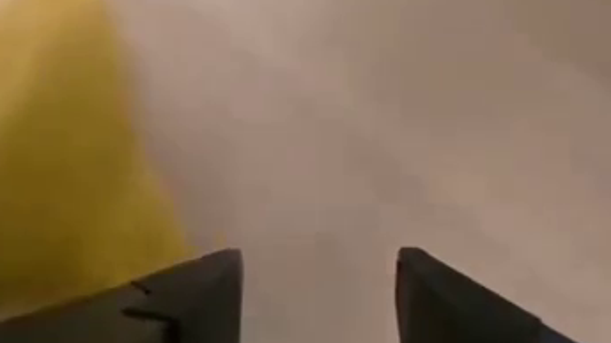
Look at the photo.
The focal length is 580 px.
distant one of pixel column 404, row 303, pixel column 275, row 138: pixel column 275, row 138
pixel column 360, row 87 z distance from camera: 135 millimetres
further back: pixel column 576, row 60 or pixel column 231, row 43: pixel column 576, row 60
